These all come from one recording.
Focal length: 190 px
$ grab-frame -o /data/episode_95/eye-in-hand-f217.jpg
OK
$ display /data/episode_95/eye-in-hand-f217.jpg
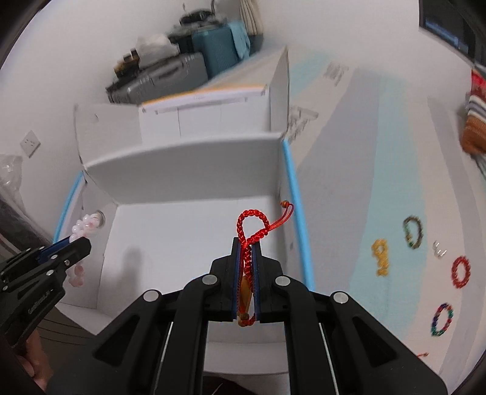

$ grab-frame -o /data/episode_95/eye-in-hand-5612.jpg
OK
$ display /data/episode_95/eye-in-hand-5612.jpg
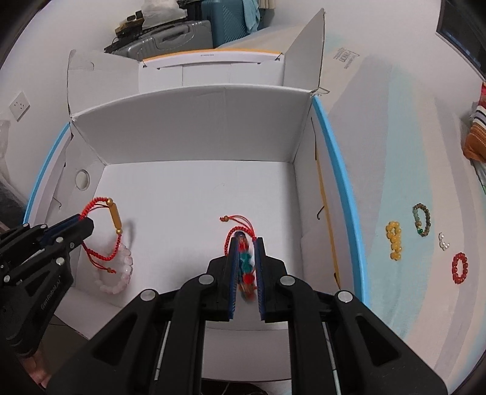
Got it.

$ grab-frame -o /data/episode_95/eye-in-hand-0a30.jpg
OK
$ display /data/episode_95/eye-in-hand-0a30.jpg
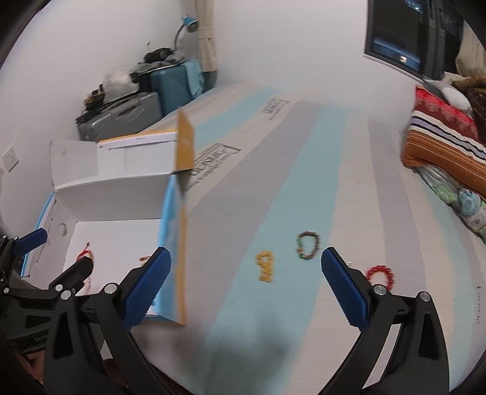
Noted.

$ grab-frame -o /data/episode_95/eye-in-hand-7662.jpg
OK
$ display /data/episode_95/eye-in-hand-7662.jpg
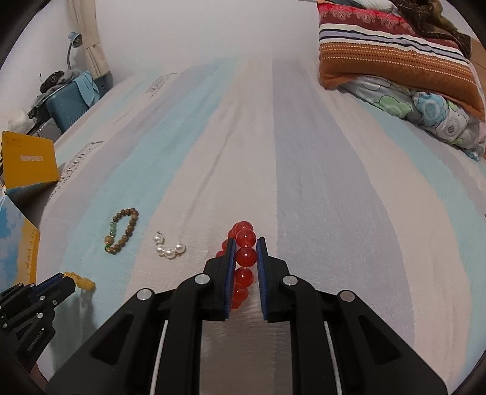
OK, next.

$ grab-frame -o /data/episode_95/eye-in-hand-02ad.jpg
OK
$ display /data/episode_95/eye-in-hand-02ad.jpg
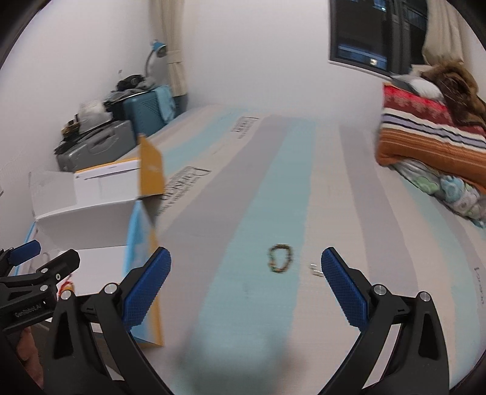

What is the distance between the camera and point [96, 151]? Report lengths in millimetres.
662 mm.
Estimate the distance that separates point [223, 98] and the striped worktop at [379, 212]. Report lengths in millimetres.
1155 mm.
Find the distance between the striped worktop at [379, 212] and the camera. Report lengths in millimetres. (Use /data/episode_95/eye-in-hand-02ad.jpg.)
461 mm.
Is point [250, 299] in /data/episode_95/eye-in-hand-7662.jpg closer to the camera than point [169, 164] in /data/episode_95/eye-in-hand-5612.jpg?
Yes.
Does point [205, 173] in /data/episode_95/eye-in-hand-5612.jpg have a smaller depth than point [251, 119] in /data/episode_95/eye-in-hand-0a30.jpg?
Yes.
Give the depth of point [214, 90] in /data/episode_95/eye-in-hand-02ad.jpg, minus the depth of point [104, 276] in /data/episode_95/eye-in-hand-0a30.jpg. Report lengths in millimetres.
865 mm.
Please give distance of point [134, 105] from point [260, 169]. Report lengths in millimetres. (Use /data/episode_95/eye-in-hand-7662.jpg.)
656 mm.
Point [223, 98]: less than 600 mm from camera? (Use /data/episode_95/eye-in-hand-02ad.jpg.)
No.
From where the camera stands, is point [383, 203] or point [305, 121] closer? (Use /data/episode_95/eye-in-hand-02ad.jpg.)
Point [383, 203].
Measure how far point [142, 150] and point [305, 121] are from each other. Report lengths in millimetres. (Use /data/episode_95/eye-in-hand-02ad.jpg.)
974 mm.
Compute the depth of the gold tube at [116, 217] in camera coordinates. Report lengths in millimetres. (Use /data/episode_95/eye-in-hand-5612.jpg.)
162 mm.
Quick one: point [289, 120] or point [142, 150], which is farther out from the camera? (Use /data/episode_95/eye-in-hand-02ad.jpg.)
Point [289, 120].
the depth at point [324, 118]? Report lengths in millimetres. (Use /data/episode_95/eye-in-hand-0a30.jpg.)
867 mm.
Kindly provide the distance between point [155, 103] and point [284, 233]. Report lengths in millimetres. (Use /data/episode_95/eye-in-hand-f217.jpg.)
441 mm.
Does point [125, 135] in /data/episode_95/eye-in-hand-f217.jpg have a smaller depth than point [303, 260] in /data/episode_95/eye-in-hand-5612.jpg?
No.
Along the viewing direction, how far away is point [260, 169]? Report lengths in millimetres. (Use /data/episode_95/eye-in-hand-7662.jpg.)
262 mm.
